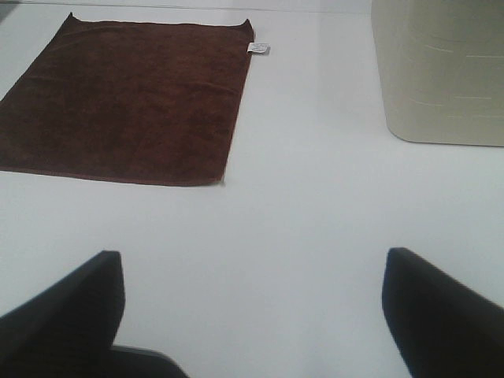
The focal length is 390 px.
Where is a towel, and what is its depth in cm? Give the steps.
Location: (127, 98)
Edge pixels: (5, 96), (239, 104)
Span in pixels = √((239 − 5)² + (104 − 96)²) = 234 px
True span ≈ 31.8 cm
Distance from the camera = focal length × true span ÷ span in pixels = 390 × 31.8 ÷ 234 = 53.0 cm
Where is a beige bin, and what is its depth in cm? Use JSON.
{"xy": [441, 71], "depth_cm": 38.5}
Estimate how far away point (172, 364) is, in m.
0.328
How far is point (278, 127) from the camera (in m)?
0.496
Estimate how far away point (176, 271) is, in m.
0.379
